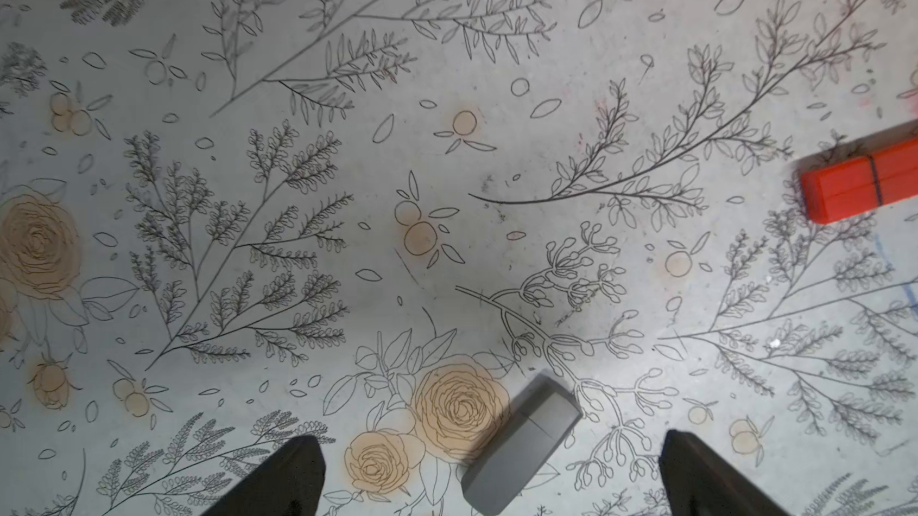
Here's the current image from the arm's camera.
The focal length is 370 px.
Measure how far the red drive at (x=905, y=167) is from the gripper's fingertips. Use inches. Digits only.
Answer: 6.0
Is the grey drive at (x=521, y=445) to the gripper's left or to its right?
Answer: right
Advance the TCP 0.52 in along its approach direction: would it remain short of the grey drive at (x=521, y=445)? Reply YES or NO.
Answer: YES
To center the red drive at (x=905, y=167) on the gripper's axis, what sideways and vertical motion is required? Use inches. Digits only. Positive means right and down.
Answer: [5.2, -2.2]
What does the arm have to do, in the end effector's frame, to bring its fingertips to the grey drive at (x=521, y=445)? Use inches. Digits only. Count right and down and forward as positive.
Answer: [0.5, 1.4, 1.0]
